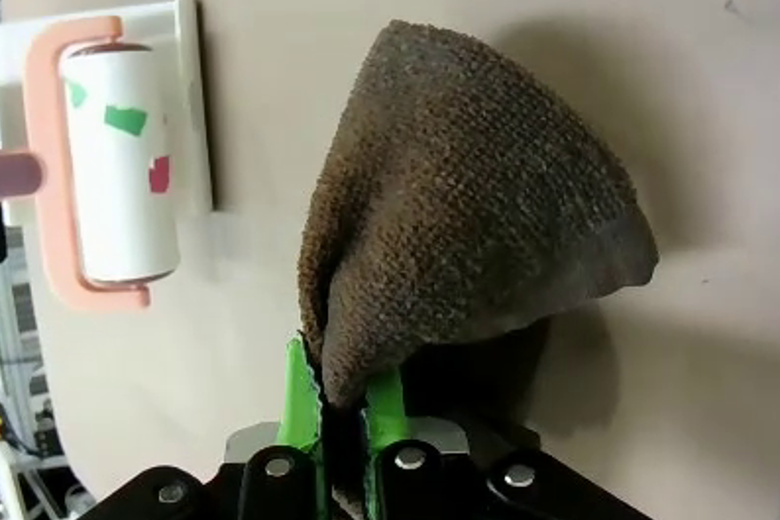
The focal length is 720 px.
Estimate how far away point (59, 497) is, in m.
2.11
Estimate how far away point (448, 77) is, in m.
0.13
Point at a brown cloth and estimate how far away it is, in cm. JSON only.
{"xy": [470, 214], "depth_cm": 12.0}
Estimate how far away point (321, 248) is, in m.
0.14
